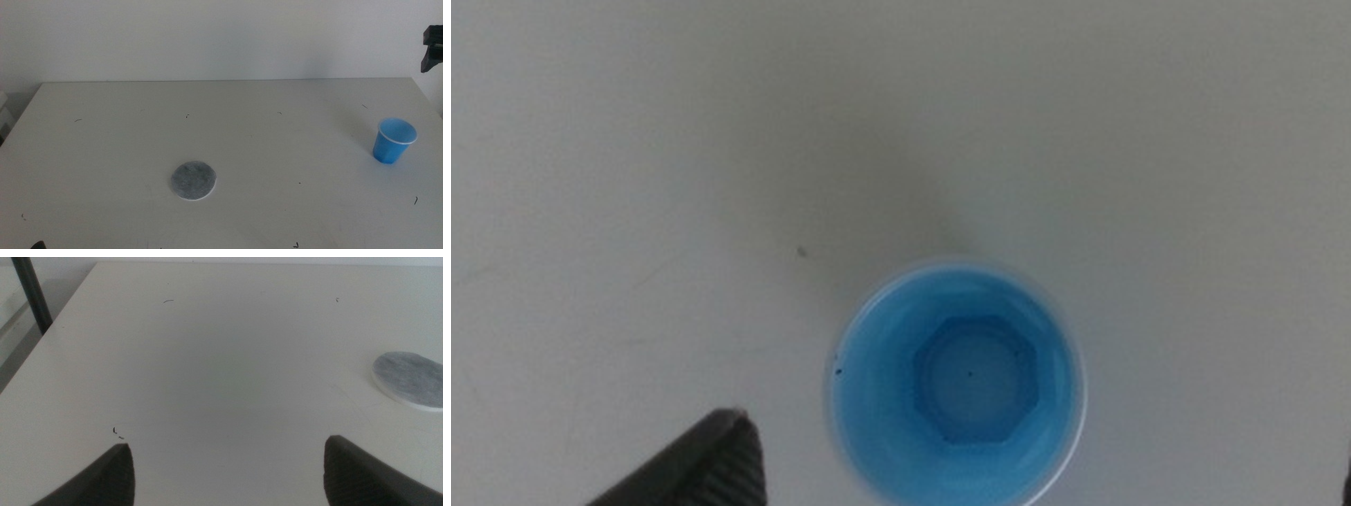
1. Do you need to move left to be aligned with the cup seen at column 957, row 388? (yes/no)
Yes
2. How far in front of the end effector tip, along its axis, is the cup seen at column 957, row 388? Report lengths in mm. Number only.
199
